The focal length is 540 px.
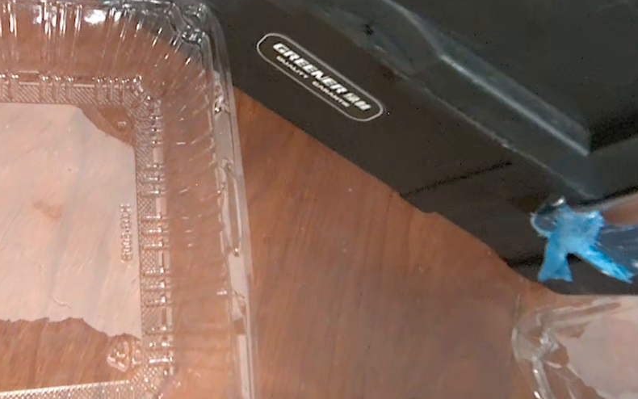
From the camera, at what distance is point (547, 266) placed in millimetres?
236

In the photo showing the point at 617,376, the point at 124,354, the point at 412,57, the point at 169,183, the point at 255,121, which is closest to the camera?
the point at 412,57

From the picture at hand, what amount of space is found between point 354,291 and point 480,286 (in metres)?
0.073

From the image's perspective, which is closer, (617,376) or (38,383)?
(38,383)

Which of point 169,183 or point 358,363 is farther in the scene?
point 358,363

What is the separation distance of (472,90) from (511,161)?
4.4 centimetres

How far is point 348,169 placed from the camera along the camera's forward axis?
0.295 m

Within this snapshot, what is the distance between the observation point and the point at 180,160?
25.1 centimetres

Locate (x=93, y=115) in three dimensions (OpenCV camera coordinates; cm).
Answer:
(-10.4, -3.5, 23.4)

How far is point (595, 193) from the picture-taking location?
223 millimetres

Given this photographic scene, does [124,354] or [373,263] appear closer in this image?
[124,354]

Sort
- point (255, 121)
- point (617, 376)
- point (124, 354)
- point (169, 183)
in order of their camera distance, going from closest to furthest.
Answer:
point (124, 354), point (169, 183), point (255, 121), point (617, 376)

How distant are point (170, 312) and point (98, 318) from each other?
3.2 centimetres

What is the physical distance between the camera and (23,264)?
8.29 inches

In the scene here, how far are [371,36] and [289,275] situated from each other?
0.121m

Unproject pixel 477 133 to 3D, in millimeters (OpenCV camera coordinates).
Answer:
(54, -24, 217)

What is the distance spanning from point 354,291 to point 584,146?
119mm

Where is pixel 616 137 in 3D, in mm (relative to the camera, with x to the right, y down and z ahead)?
(91, -21, 202)

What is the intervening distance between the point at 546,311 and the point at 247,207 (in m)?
0.172

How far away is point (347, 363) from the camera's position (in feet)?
0.903

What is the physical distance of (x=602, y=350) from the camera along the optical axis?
34.9 cm

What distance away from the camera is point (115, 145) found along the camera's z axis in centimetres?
23.7

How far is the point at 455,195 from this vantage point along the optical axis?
0.927ft
